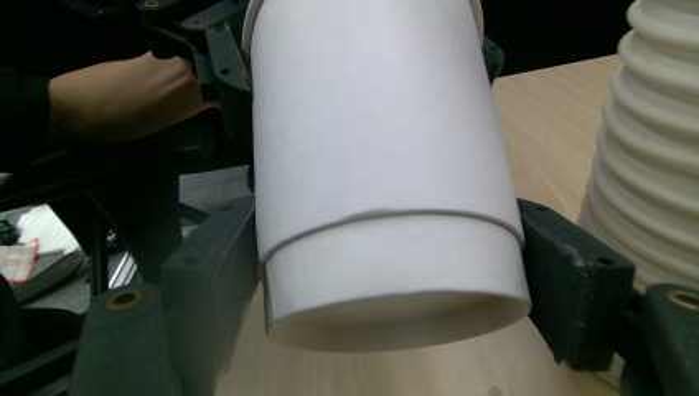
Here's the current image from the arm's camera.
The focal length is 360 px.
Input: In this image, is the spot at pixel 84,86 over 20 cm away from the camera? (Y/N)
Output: Y
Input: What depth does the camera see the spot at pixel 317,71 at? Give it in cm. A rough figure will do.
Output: Its depth is about 7 cm.
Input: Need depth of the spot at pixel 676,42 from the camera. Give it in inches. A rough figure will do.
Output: It's 4 in away.
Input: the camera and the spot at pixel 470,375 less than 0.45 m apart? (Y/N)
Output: Y
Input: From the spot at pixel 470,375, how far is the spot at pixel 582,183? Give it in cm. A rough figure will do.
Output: It comes to 20 cm.
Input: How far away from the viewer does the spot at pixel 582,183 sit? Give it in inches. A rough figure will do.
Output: Approximately 12 in.
